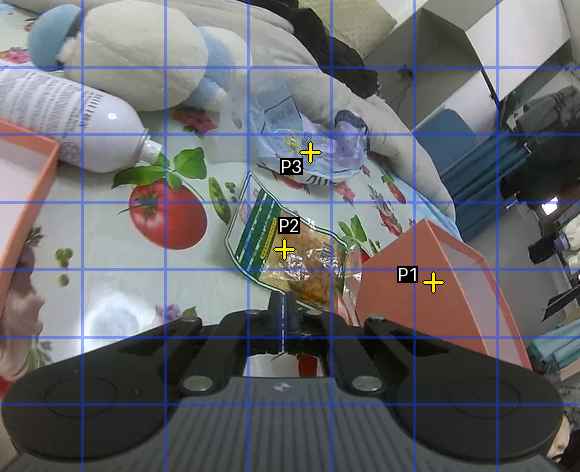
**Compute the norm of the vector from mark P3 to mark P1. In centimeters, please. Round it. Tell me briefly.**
roughly 25 cm

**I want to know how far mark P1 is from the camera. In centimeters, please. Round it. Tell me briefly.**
Somewhere near 24 cm.

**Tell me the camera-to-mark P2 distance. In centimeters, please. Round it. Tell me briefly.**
Looks like 26 cm.

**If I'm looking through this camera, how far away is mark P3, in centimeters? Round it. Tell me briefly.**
Approximately 40 cm.

